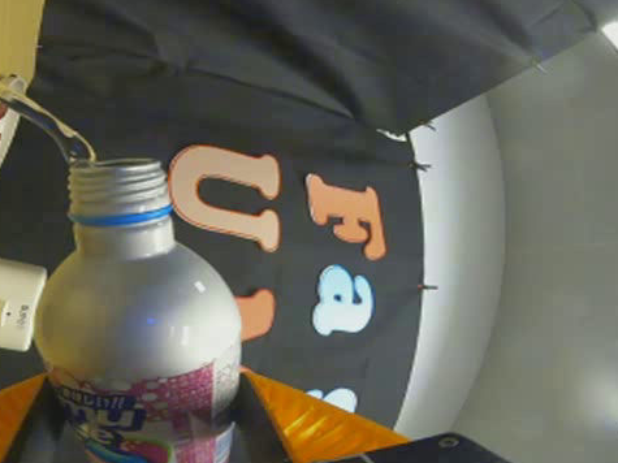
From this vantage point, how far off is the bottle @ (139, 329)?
9.6 cm
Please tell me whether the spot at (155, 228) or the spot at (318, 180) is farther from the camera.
the spot at (318, 180)
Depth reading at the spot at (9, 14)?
37.7 cm
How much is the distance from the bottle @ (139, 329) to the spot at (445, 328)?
191.5 cm
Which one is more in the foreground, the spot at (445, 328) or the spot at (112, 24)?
the spot at (112, 24)
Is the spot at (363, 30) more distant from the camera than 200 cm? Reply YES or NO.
NO
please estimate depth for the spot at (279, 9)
76.0 cm
